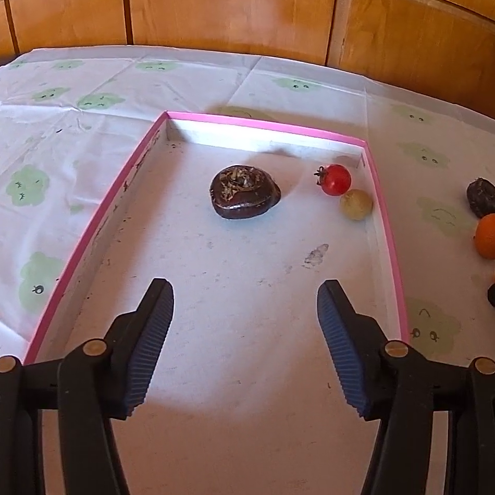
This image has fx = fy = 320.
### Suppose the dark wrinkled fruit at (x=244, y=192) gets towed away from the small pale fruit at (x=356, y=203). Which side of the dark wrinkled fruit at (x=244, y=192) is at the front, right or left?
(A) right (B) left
B

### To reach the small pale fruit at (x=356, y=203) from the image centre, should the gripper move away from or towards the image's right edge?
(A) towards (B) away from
A

